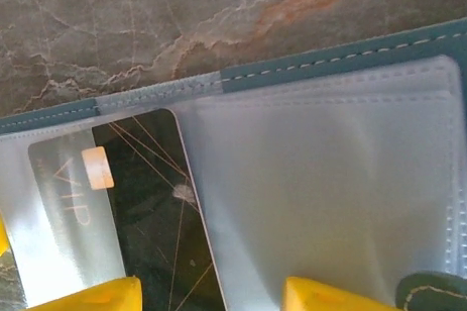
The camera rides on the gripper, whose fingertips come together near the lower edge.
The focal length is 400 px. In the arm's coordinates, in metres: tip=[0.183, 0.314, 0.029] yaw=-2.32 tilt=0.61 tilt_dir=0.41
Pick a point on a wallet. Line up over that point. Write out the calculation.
Wallet: pixel (361, 167)
Going straight down, the gripper lands at: (213, 296)
Error right in the picture ≈ 0.030 m
Error up in the picture ≈ 0.034 m
Picture right, in the arm's axes = (cos(yaw), sin(yaw)) = (cos(-2.32), sin(-2.32)) = (-0.681, -0.732)
Picture up, in the arm's axes = (-sin(yaw), cos(yaw)) = (0.732, -0.681)
Move = error right · picture right + error up · picture up = 0.030 · (-0.681, -0.732) + 0.034 · (0.732, -0.681) = (0.004, -0.045) m
New position = tip + move = (0.183, 0.314) + (0.004, -0.045) = (0.187, 0.269) m
Length of the move = √(0.004² + (-0.045)²) = 0.045 m
Lined up already (within 0.02 m)? 0.045 ≥ 0.02, so no
